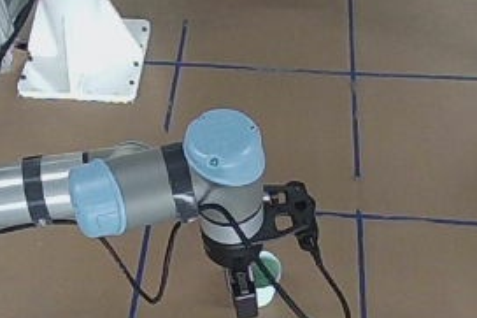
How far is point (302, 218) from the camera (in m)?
0.748
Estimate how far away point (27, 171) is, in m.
0.733
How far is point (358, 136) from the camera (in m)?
1.355
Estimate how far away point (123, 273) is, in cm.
116.2
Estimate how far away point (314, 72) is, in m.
1.463
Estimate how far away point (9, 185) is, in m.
0.726
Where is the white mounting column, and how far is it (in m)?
(76, 44), 1.359 m
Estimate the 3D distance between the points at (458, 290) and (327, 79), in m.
0.569
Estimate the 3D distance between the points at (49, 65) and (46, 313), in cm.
61.5
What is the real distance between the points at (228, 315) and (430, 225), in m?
0.425
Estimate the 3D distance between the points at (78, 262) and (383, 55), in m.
0.845
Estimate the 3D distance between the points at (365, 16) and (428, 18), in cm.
15.3
